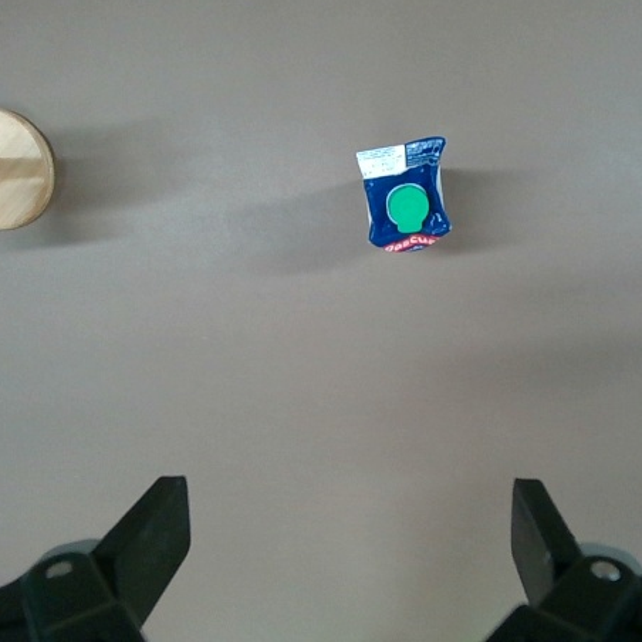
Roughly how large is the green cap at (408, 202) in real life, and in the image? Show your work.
Real size ~ 3.8 cm
Edge pixels: (408, 183), (408, 233)
Size in the image = 233 - 183 = 50 px
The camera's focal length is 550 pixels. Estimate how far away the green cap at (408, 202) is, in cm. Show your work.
Depth = focal length * real size / size in the image = 550 * 3.8 / 50 = 41.8 cm
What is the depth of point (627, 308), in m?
0.617
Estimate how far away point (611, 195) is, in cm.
60.0
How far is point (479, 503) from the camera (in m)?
0.652
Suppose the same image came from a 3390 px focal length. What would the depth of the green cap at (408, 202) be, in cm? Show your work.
Depth = focal length * real size / size in the image = 3390 * 3.8 / 50 = 257.6 cm
